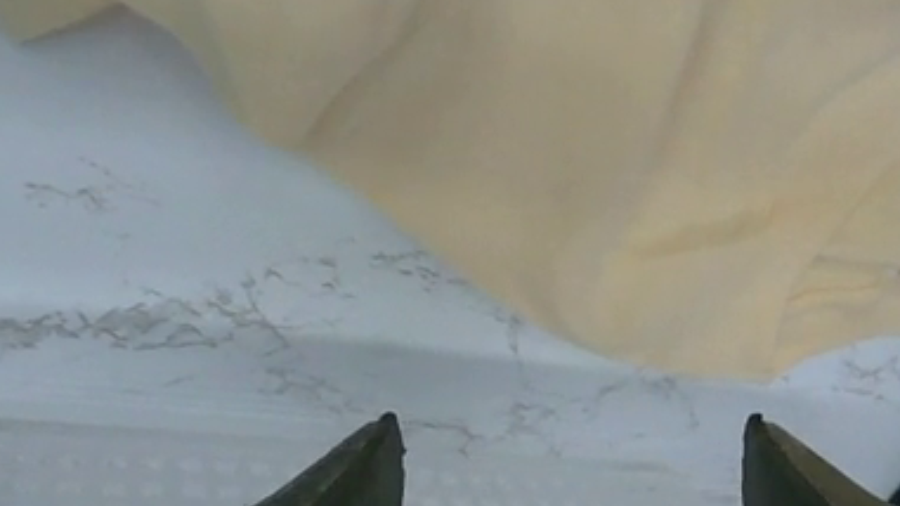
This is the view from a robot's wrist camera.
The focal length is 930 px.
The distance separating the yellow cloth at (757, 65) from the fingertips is 0.171 m.
